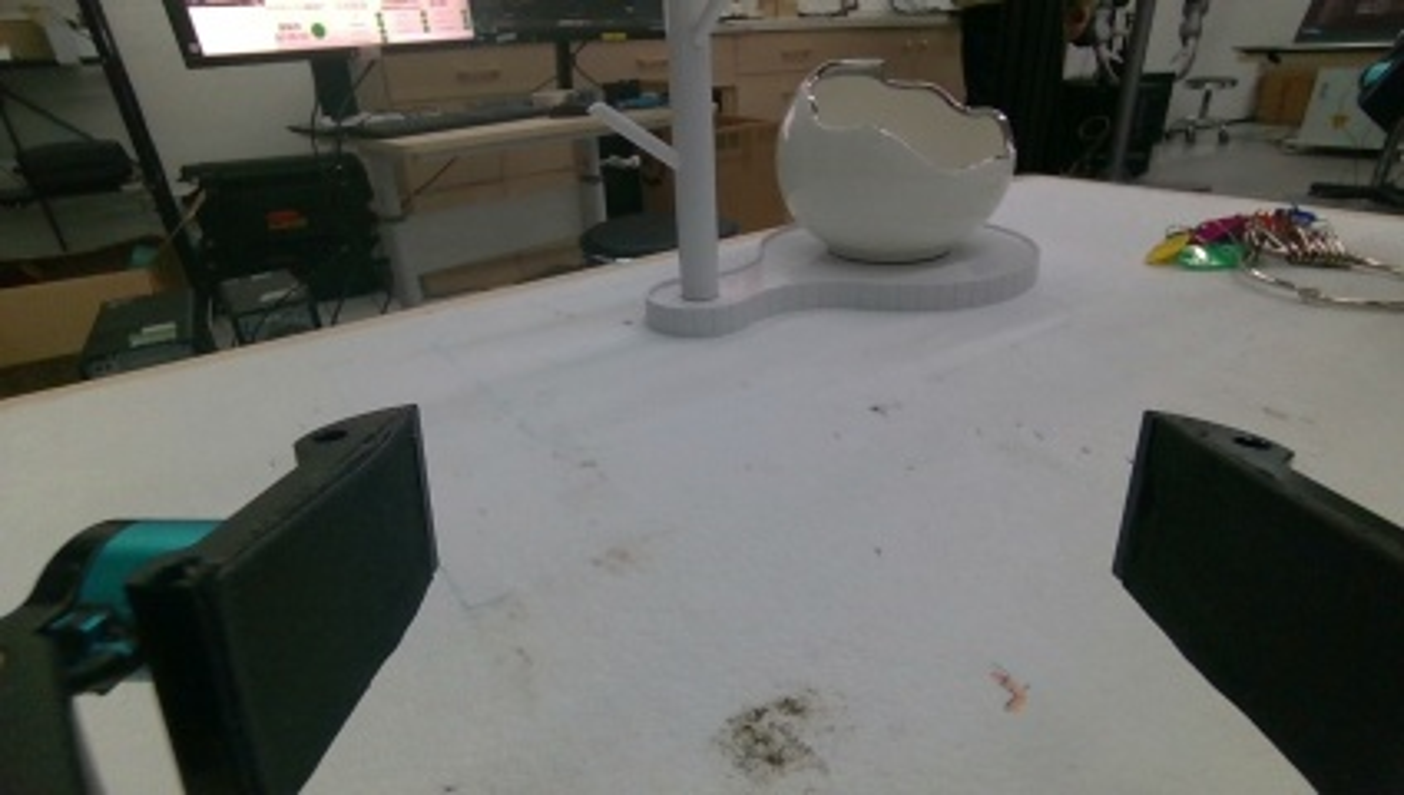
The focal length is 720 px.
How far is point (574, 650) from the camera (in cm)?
18.2
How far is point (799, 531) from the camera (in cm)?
22.1
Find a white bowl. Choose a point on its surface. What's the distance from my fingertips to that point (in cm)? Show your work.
Where the fingertips would meet: pixel (763, 445), depth ≈ 11.4 cm
White bowl: pixel (895, 160), depth ≈ 36.9 cm
Ahead = object depth − fingertip depth = 36.9 − 11.4 = 25.5 cm
Right of the fingertips ≈ 9.0 cm
Down from the fingertips ≈ -12.9 cm
Straight-line distance = √(ahead² + right² + down²) = √(25.5² + 9.0² + (-12.9)²) = 30.0 cm
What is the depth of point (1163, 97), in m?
3.447
